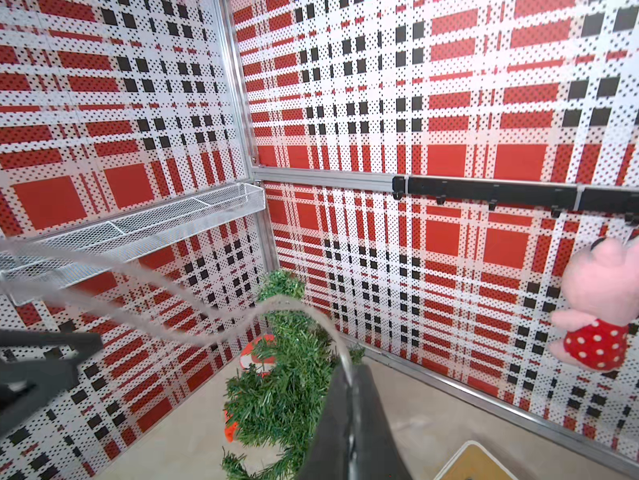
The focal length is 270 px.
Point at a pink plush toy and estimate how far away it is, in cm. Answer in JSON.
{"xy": [611, 275], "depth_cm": 34.7}
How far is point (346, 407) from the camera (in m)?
0.075
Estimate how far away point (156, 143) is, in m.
0.573
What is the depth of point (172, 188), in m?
0.613
